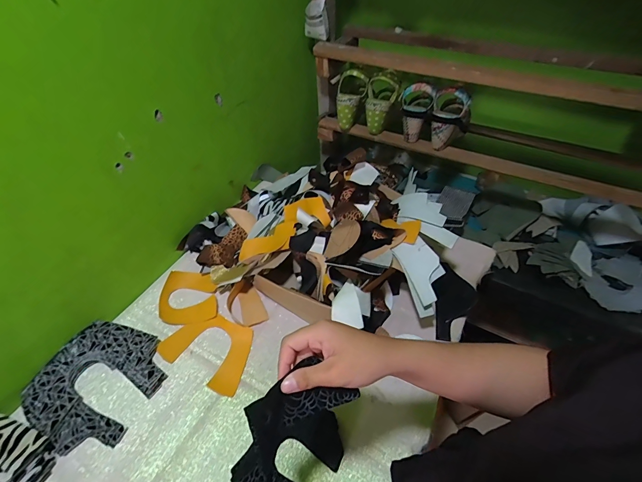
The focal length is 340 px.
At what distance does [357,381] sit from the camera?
0.318 metres

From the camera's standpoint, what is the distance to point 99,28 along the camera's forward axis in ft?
1.588

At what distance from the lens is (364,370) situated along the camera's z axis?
319 millimetres

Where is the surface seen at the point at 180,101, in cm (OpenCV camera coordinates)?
(-27.0, -26.7, 64.7)

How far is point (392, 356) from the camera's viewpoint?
32.7 cm

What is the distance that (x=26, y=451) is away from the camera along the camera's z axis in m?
0.490

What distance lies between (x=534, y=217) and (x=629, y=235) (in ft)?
0.860

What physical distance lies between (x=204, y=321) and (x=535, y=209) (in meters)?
0.933

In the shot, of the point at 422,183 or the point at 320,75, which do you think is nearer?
the point at 320,75

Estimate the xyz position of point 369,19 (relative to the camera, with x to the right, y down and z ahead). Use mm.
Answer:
(153, -701, 1069)

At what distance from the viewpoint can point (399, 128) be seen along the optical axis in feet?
3.034

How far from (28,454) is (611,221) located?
136.1 cm

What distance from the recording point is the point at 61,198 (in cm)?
51.9

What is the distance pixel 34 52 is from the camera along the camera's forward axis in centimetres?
42.7

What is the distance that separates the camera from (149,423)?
543 mm

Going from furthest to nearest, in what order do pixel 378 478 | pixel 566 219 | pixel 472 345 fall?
1. pixel 566 219
2. pixel 378 478
3. pixel 472 345

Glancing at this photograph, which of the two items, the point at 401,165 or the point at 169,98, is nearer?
the point at 169,98

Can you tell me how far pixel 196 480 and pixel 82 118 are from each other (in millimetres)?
560

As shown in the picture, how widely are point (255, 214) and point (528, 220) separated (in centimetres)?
75.8

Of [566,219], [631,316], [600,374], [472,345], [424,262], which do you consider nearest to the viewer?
[600,374]

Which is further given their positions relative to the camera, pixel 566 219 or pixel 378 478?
pixel 566 219

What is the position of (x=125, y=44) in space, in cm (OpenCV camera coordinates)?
(-30.5, -30.6, 52.5)

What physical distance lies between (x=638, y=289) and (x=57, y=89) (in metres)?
1.243
